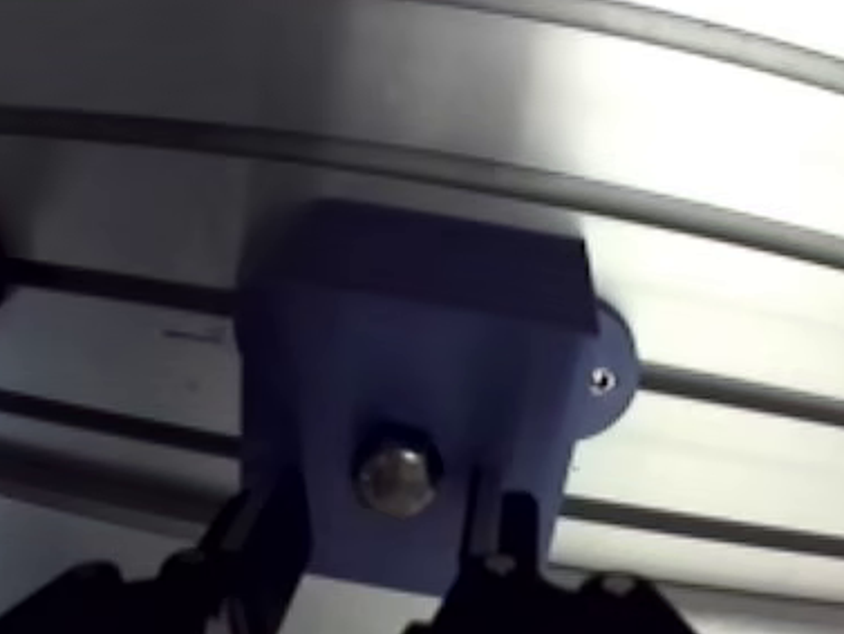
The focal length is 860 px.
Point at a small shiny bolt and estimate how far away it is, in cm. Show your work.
Location: (395, 476)
Opposite edges: (358, 466), (435, 492)
Span in the image = sqrt((435 - 358)^2 + (492 - 466)^2) = 81 px
Actual span ≈ 1.7 cm
Depth = focal length * actual span / span in the image = 860 * 1.7 / 81 = 18.0 cm
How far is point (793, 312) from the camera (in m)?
0.244
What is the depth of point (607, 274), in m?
0.240
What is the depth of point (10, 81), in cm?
20.9
